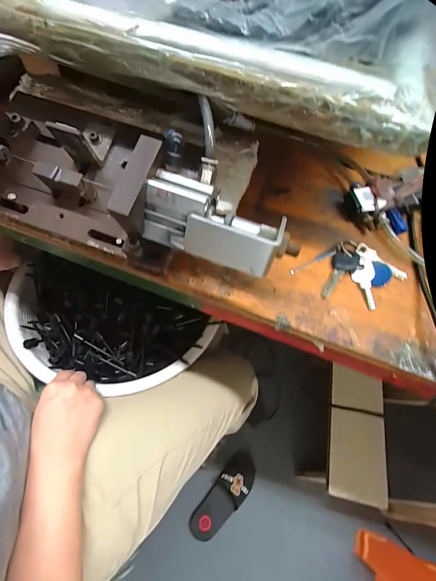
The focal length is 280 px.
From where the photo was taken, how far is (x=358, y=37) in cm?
21.3

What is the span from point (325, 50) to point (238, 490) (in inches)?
36.50

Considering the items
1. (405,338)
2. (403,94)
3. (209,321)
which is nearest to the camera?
(403,94)

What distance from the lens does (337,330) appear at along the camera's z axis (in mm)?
282

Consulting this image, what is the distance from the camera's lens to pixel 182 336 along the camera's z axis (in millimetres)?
465

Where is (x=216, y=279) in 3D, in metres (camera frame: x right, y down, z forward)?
(-0.001, -0.012, 0.302)

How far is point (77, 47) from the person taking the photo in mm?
247

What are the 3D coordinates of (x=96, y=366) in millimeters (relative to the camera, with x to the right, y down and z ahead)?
(-194, 122, 445)

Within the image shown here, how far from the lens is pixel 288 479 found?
2.769 feet

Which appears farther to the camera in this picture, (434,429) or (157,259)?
(434,429)

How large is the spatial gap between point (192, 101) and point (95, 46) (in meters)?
0.119

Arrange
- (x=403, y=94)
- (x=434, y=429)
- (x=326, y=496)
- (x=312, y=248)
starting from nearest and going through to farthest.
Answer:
(x=403, y=94), (x=312, y=248), (x=326, y=496), (x=434, y=429)

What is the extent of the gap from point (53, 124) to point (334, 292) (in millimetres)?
324

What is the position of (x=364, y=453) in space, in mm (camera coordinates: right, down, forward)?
(375, 419, 712)

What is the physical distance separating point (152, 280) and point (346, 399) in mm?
722

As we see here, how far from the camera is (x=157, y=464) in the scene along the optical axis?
1.081 feet

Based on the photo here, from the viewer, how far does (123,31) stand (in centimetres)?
23.1

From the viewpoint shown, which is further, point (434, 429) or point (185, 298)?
point (434, 429)

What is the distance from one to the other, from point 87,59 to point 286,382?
2.974 ft

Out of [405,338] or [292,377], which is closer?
[405,338]

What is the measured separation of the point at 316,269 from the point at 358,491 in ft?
2.181

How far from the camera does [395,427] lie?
1003mm

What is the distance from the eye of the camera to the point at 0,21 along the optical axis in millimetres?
251
